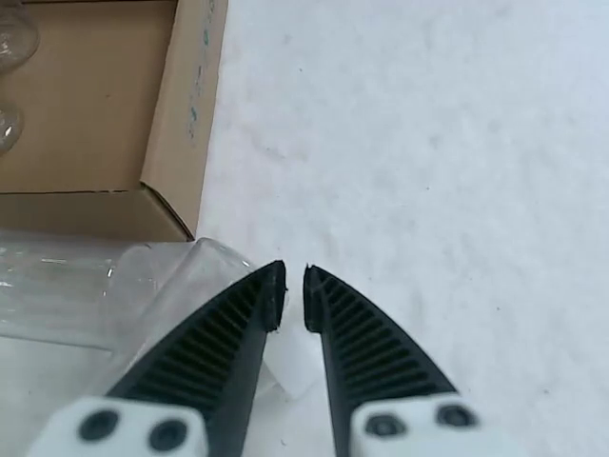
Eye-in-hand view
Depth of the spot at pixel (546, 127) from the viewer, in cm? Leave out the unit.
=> 23.5
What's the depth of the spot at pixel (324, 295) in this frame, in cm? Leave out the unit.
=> 12.4
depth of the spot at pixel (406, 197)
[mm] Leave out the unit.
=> 222
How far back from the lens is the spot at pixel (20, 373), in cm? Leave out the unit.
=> 18.4
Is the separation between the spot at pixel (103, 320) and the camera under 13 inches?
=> Yep
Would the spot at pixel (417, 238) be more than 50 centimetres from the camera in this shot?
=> Nope
